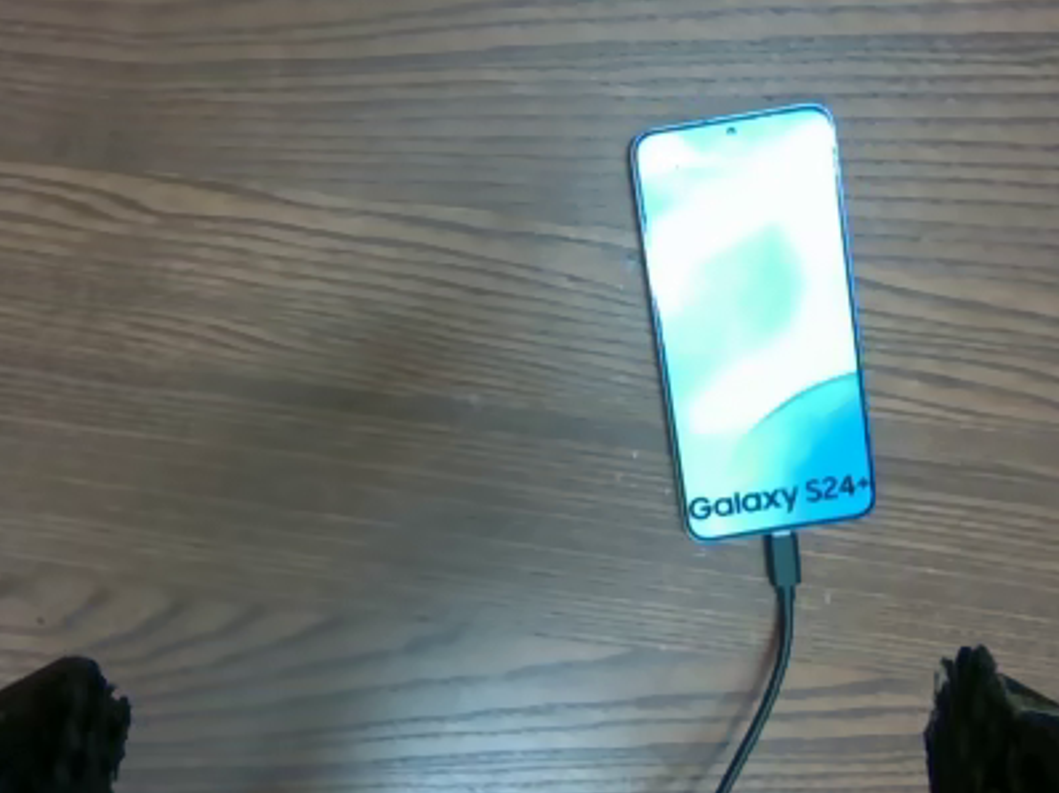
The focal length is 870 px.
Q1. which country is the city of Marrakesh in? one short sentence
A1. Marrakesh is in Morocco.

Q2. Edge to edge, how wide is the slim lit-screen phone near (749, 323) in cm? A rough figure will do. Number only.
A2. 7

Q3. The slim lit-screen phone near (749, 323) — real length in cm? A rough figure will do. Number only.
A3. 15

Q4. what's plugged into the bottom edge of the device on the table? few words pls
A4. a black cable

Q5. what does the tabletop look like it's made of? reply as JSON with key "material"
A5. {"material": "wood or wood-look laminate"}

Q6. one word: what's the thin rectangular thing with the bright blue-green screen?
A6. phone

